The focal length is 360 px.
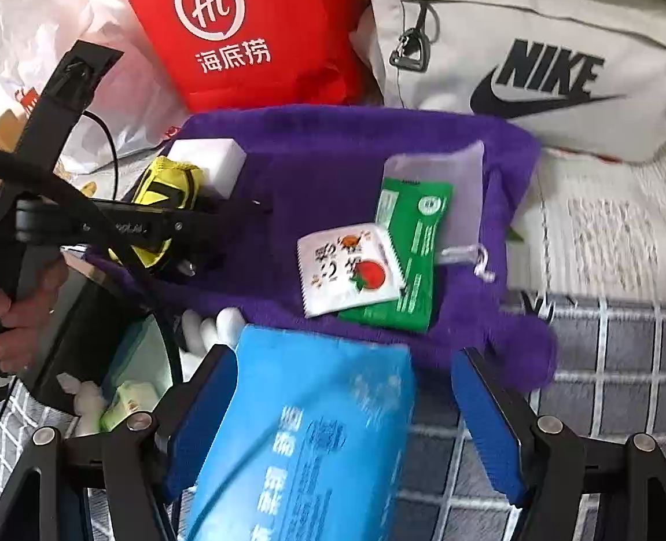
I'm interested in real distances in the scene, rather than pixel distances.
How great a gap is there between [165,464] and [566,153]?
354 millimetres

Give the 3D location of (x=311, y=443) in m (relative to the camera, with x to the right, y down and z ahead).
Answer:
(-0.010, 0.074, 0.140)

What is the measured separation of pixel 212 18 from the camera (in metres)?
0.273

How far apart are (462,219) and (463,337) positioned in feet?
0.301

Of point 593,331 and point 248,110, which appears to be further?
point 248,110

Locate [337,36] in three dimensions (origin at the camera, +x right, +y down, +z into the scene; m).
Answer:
(0.002, -0.217, 0.281)

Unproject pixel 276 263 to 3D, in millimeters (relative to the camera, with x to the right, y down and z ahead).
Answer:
(-40, -5, 254)

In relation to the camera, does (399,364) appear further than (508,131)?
No

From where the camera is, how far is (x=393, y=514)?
160 millimetres

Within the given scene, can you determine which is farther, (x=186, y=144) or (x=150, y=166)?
(x=186, y=144)

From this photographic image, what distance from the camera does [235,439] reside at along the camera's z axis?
15.0cm

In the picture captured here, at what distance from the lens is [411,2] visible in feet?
0.754

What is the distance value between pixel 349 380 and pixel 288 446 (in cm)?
4.1

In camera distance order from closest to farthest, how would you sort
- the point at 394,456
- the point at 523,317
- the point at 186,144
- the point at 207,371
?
the point at 207,371 < the point at 394,456 < the point at 523,317 < the point at 186,144

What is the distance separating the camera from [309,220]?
10.89 inches

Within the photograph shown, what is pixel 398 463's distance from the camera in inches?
5.70

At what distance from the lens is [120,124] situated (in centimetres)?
36.8

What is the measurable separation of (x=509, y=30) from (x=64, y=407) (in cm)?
46.0

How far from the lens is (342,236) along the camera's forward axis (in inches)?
9.61

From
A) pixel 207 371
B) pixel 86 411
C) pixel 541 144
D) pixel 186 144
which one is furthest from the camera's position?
pixel 186 144

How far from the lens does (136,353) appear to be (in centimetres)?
22.9

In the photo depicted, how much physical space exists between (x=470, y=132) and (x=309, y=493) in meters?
0.269

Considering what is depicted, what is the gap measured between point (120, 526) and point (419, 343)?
0.156m
